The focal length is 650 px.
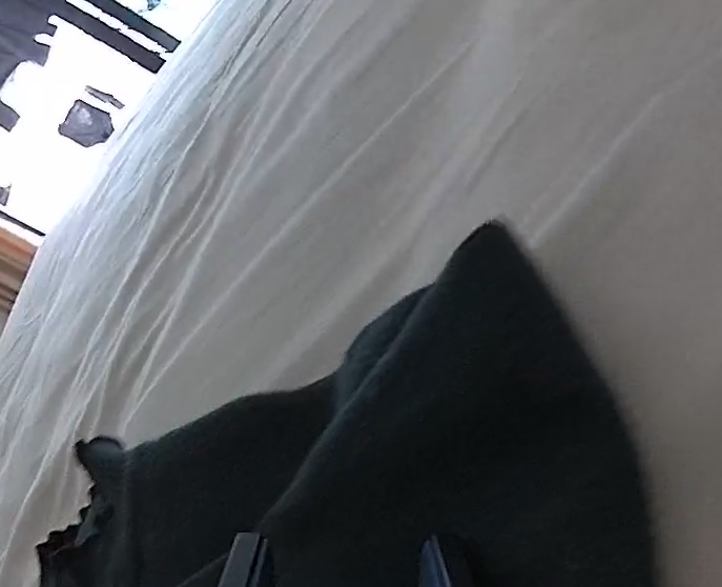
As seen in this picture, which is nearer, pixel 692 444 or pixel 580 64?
pixel 692 444

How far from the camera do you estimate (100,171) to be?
3.647 ft

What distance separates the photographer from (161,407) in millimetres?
291

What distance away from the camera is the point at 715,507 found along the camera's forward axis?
9.0cm

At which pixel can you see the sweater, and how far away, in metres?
(450, 413), 0.130 metres

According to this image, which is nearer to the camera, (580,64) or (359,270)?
(580,64)

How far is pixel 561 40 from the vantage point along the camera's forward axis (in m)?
0.194

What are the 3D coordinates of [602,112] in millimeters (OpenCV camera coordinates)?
(64, -50, 161)

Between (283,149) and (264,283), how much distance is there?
0.099 meters

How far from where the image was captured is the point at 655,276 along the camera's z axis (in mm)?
124

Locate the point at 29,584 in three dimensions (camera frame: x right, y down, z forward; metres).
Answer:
(-0.211, 0.178, 0.339)

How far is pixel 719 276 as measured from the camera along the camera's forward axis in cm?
11.1

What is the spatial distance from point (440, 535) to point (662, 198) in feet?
0.284

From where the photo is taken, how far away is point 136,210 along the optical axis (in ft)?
1.927

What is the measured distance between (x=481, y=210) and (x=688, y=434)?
95 millimetres

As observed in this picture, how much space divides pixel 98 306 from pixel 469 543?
0.471m

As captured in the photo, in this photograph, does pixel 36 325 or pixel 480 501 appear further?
pixel 36 325

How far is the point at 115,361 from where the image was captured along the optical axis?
39.0cm
